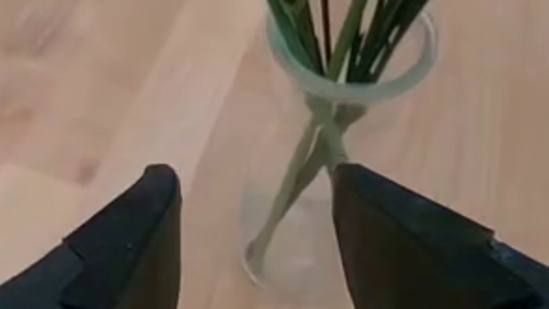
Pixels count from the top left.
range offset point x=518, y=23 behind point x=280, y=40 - 8.5 inches
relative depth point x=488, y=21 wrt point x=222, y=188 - 2.8 inches
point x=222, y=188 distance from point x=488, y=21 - 7.6 inches
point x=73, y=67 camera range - 13.0 inches
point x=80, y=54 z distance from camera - 13.2 inches
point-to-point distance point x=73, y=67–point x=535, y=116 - 9.9 inches
